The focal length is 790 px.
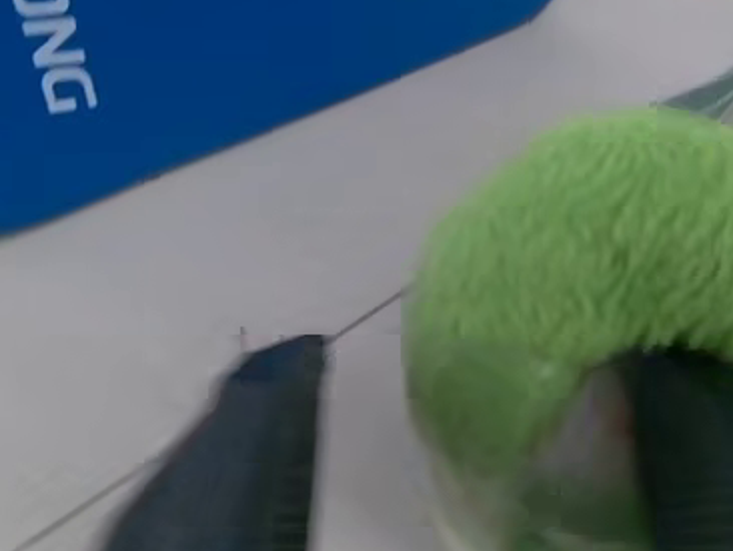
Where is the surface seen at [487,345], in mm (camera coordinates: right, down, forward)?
(14, 8, 88)

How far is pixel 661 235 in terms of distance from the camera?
84mm

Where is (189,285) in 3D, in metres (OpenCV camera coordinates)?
(-0.061, 0.004, 0.278)

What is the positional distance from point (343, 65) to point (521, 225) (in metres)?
0.28

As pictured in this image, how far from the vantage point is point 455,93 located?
373mm

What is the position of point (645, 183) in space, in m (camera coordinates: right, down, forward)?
(0.030, -0.010, 0.085)

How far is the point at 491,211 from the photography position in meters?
0.09

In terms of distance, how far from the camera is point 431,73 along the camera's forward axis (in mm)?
384

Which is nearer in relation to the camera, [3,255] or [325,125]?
[3,255]

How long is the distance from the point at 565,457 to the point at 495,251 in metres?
0.03

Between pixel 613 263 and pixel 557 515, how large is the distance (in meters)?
0.03

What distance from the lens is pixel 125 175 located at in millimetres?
310

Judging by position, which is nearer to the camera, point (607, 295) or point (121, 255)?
point (607, 295)

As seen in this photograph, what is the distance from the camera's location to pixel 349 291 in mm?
275

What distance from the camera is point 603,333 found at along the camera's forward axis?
0.09m

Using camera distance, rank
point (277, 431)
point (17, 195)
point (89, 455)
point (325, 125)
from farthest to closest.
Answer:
point (325, 125) > point (17, 195) > point (89, 455) > point (277, 431)

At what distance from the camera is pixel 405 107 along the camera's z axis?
1.192ft

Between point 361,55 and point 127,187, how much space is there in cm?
11.7

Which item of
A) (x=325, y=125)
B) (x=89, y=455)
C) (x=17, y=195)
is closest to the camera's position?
(x=89, y=455)

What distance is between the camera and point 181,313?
0.879 feet

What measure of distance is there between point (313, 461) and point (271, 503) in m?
0.02

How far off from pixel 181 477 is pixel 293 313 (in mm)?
193

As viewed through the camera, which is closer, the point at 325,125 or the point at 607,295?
the point at 607,295
